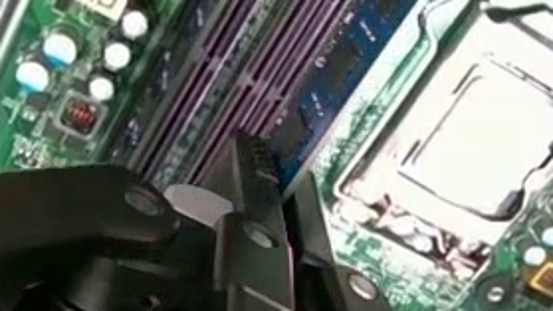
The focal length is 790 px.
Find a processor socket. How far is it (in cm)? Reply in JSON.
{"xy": [496, 113], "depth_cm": 19.9}
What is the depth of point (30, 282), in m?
0.103
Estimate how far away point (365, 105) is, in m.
0.201
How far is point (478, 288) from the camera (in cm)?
23.3
